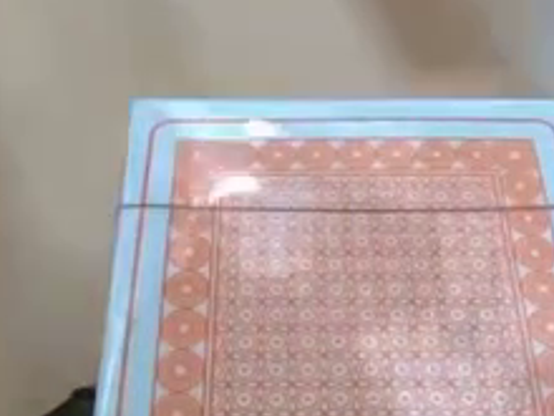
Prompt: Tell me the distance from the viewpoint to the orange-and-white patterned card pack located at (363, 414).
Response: Around 3.5 inches

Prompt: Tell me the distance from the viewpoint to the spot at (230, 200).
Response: Around 4.2 inches

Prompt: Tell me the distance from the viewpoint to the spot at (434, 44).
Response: Around 8.2 inches

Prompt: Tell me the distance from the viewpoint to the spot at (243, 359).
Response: Around 3.7 inches

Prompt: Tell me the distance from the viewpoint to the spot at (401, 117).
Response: Around 4.5 inches

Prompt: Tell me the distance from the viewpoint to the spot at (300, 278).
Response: Around 3.9 inches

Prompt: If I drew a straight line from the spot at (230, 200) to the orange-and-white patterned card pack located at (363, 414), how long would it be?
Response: Around 1.3 inches

